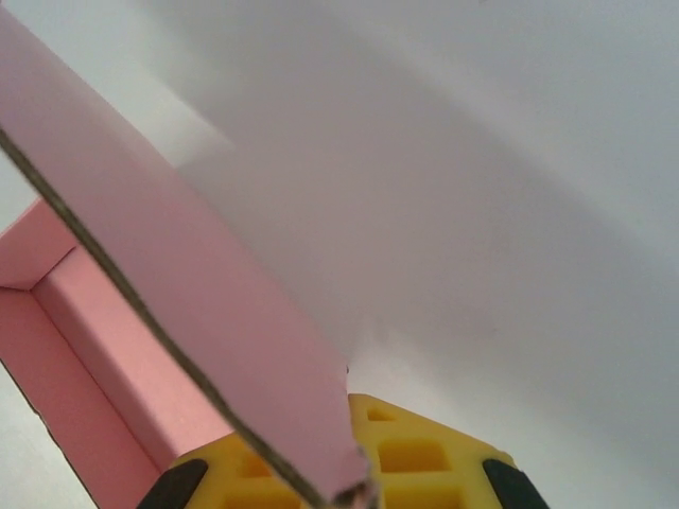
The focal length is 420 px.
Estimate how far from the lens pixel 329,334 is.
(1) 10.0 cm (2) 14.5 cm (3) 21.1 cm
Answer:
3
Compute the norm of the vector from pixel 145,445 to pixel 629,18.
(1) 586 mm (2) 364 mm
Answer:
2
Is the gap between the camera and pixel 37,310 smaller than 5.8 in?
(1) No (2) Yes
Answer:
1
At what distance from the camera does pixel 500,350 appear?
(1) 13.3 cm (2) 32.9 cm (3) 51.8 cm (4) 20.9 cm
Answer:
4
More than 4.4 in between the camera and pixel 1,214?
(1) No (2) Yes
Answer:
2
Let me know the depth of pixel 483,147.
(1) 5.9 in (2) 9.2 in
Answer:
2
